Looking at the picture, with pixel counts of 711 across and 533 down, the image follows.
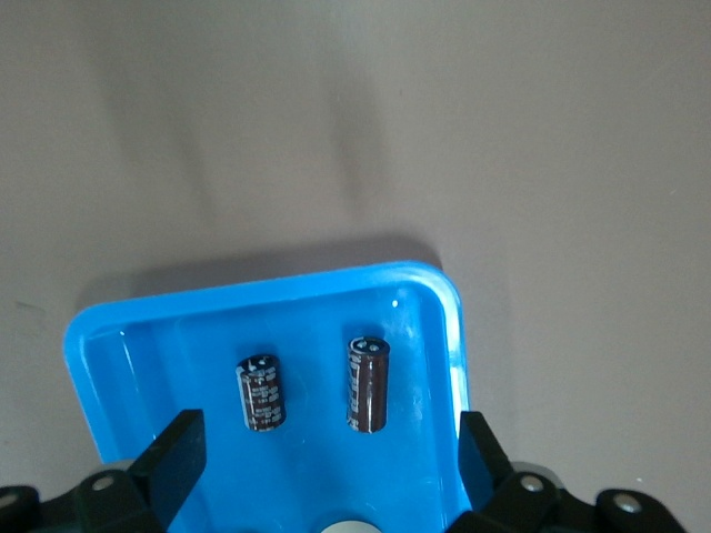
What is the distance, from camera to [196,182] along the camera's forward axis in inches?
11.15

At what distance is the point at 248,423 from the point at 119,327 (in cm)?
11.0

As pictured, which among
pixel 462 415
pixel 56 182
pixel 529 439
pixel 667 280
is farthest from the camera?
pixel 529 439

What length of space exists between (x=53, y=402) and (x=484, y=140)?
0.368m

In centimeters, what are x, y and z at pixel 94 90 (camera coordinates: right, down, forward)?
(-16.5, -11.3, 26.6)

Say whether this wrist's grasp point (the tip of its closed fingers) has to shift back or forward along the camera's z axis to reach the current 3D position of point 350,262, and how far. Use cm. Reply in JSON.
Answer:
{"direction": "forward", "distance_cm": 13.6}

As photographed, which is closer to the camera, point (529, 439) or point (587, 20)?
point (587, 20)

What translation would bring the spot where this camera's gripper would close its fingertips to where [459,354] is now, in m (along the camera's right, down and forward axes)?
(0.077, -0.007, 0.120)

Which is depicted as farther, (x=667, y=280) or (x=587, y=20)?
(x=667, y=280)

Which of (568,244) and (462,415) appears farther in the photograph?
(568,244)

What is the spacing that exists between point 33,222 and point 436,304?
0.275m

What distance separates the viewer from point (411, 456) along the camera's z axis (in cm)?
34.2

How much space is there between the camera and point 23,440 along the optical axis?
0.334 m

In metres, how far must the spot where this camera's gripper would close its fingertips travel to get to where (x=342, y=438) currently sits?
0.184

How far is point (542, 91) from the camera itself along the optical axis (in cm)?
27.3

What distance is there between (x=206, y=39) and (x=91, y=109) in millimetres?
86

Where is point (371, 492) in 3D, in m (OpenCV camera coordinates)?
(0.010, 0.181, 0.351)

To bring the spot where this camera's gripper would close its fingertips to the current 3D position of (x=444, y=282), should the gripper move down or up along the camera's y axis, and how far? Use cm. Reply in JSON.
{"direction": "up", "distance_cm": 5.5}

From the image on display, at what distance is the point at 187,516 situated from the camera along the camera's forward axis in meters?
0.349

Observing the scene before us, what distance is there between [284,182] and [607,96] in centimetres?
21.5

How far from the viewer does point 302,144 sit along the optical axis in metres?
0.278

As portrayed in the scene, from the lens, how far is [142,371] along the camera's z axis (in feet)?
1.038

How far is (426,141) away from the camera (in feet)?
0.917

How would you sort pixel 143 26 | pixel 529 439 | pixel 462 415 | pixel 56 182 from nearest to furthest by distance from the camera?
pixel 462 415
pixel 143 26
pixel 56 182
pixel 529 439

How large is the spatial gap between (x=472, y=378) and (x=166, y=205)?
25.3 cm

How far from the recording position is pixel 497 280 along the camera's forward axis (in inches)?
12.08

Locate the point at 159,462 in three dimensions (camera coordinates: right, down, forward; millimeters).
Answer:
(-55, 52, 117)
